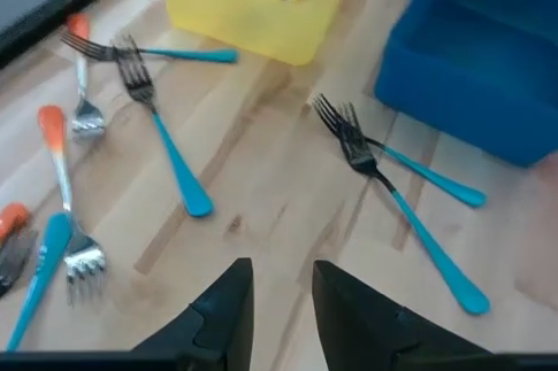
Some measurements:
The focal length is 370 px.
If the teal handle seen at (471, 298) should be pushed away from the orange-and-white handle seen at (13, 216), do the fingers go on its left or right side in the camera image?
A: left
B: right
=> A
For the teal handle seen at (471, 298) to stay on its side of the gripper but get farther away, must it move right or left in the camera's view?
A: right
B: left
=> A
